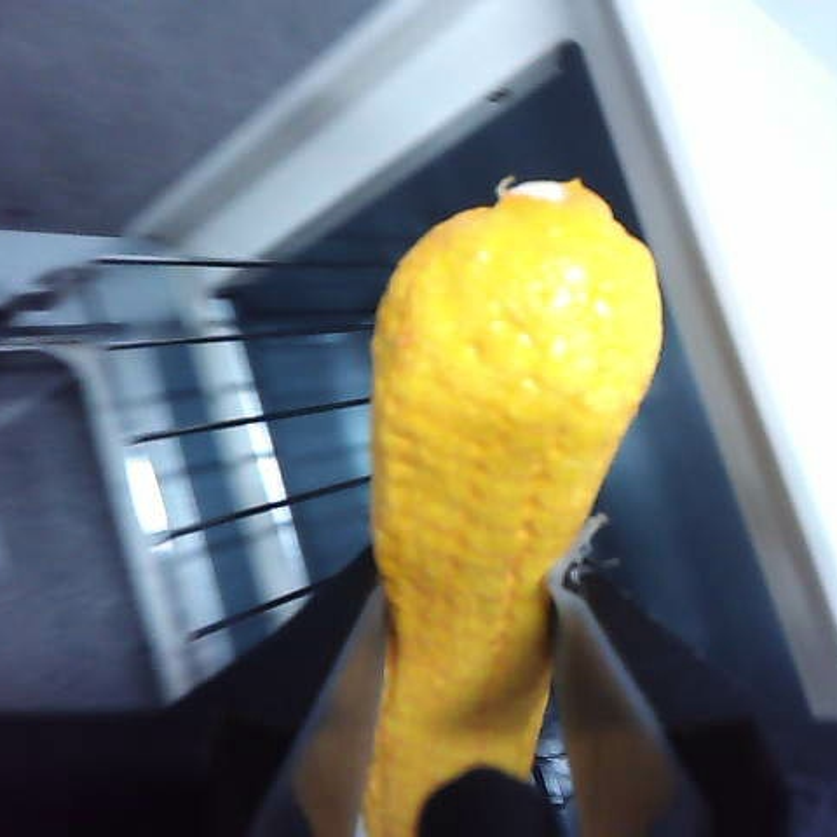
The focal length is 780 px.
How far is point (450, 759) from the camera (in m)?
0.108
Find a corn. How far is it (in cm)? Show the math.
Location: (518, 335)
Edge pixels: (511, 773), (520, 187)
Size in pixels = √((520 - 511)² + (773 - 187)²) = 586 px
Actual size ≈ 7.1 cm
Depth = focal length × actual size / size in pixels = 780 × 7.1 / 586 = 9.5 cm
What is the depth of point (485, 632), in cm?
10.5
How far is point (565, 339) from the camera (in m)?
0.087
